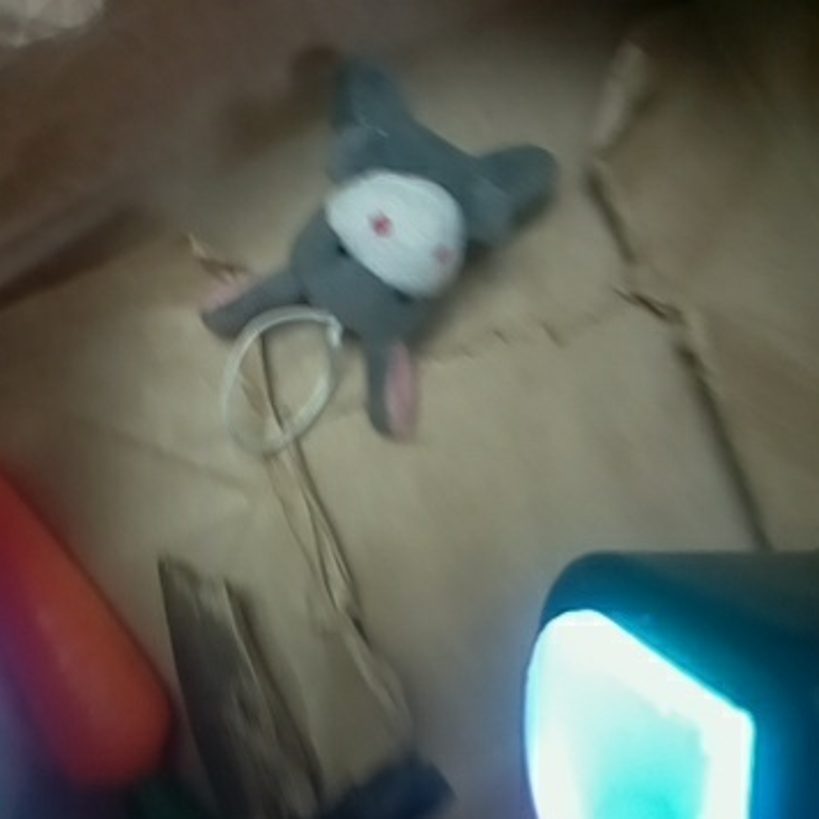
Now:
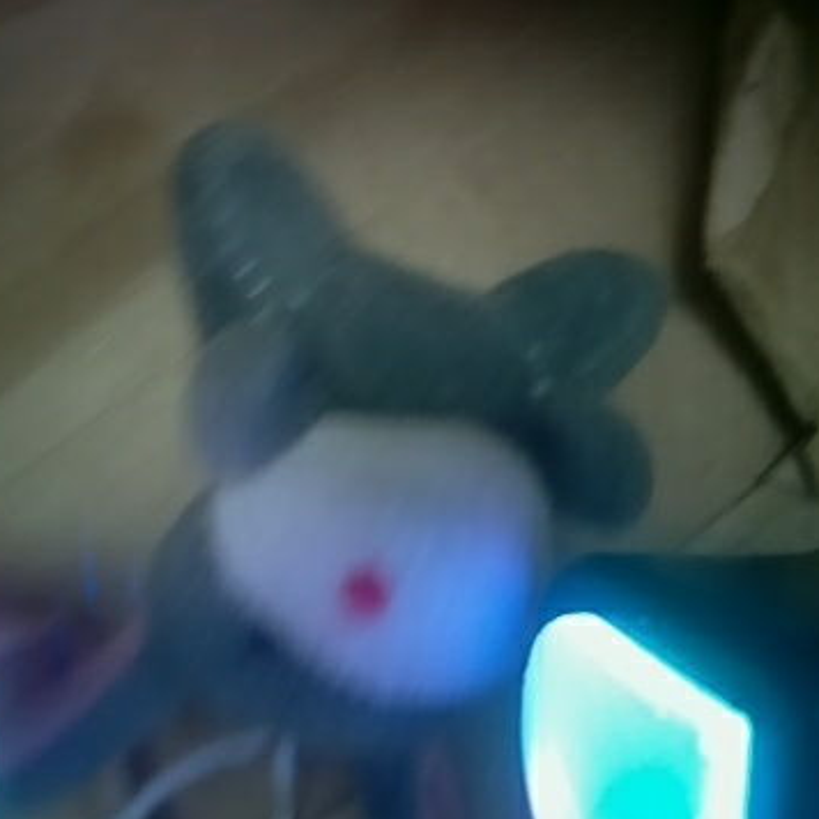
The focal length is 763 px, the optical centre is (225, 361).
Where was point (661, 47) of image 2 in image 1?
[606, 57]
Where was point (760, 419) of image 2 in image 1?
[613, 258]
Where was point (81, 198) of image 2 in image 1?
[290, 81]
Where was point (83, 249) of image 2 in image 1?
[285, 105]
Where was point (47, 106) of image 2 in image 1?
[285, 34]
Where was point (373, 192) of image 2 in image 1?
[433, 106]
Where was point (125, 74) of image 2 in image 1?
[323, 25]
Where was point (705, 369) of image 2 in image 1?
[588, 226]
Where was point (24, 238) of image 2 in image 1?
[260, 94]
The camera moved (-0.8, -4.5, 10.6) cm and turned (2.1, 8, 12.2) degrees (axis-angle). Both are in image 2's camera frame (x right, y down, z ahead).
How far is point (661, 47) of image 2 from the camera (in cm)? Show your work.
Same point in image 1: (606, 57)
Lens distortion: too large to triangulate
Estimated depth ≈ 10.4 cm
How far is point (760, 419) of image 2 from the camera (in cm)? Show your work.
Same point in image 1: (613, 258)
Lens distortion: too large to triangulate
Estimated depth ≈ 10.0 cm
